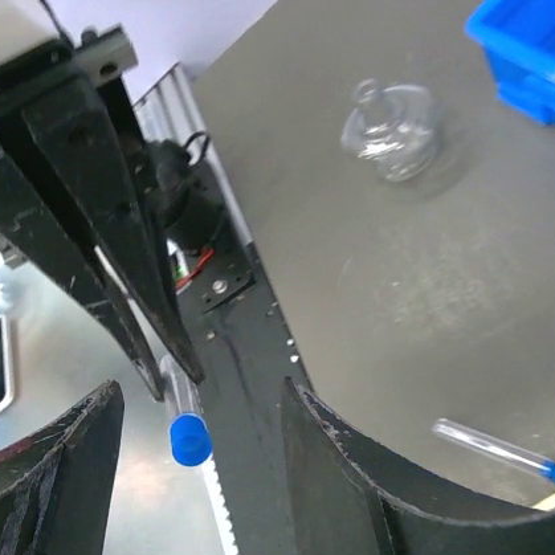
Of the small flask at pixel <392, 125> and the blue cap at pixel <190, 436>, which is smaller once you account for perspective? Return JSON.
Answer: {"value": "blue cap"}
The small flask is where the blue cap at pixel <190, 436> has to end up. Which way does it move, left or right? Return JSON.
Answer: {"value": "right"}
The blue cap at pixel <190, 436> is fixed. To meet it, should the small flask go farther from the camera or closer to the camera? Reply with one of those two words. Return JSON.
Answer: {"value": "closer"}
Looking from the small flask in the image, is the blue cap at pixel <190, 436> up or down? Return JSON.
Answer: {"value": "down"}
